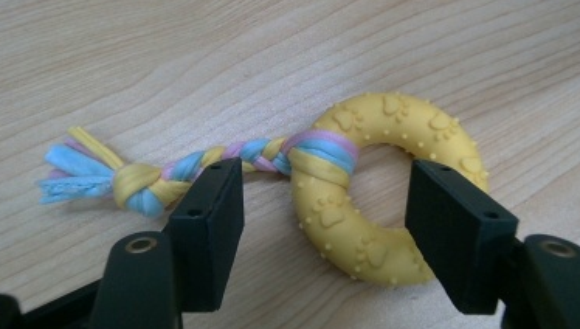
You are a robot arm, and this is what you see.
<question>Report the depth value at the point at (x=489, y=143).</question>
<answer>13.8 centimetres</answer>
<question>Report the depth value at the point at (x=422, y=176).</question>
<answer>8.7 centimetres</answer>
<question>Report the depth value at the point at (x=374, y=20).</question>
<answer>15.4 centimetres</answer>
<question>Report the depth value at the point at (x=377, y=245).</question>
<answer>10.6 centimetres</answer>
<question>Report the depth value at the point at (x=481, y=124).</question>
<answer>14.0 centimetres</answer>
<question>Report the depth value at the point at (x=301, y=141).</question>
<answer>11.6 centimetres</answer>
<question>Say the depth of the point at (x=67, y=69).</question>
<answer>14.8 centimetres</answer>
